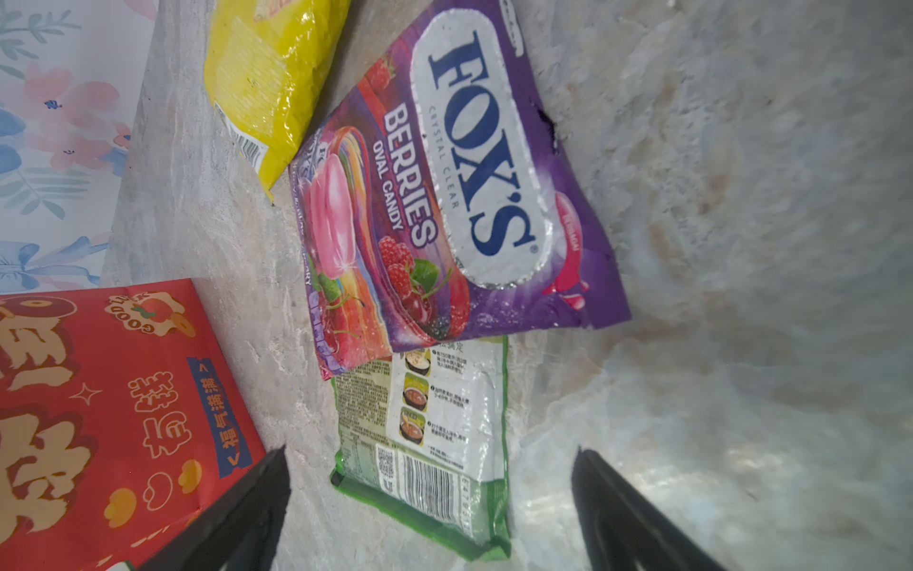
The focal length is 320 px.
Query: If this photo were rotated a quarter turn counterclockwise, would the yellow packet at 271,38 end up below or above the green packet at 423,448?
Result: below
Query: Suppose someone nudged the yellow packet at 271,38 closer to the gripper. In the camera's view, would it shift right or left?
Result: right
Query: Pushing the bag at 128,435 from its right side in the image, would it travel toward the middle or the edge of the photo?
Result: the edge
